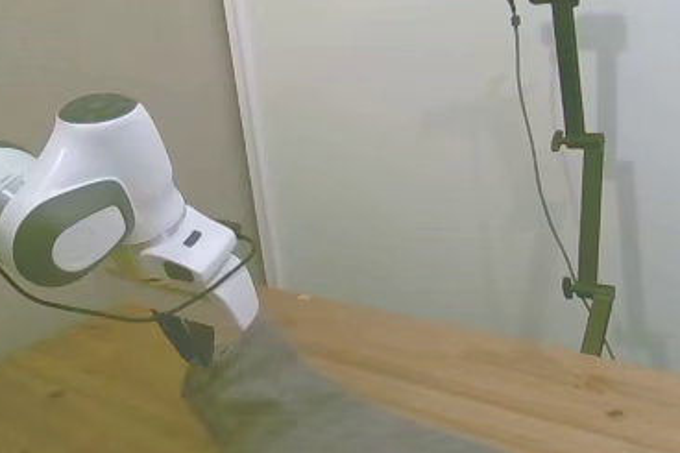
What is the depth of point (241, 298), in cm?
71.7
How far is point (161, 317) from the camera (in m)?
0.81
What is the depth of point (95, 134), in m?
0.61
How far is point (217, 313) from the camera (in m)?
0.73
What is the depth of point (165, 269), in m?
0.69
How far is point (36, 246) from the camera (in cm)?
58.7
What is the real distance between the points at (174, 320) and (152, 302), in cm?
4.0
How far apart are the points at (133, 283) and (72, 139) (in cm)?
21.5
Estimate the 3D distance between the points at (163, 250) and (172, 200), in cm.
4.8
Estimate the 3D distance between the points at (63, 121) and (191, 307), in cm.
23.9
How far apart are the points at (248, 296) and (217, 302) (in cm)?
3.2
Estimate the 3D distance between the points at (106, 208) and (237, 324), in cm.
19.4
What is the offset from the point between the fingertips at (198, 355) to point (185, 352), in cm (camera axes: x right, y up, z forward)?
-1.3, 0.8, -1.4
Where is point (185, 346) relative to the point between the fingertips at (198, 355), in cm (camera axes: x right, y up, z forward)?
-1.3, 1.4, -1.6
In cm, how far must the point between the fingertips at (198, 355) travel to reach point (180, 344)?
3.2
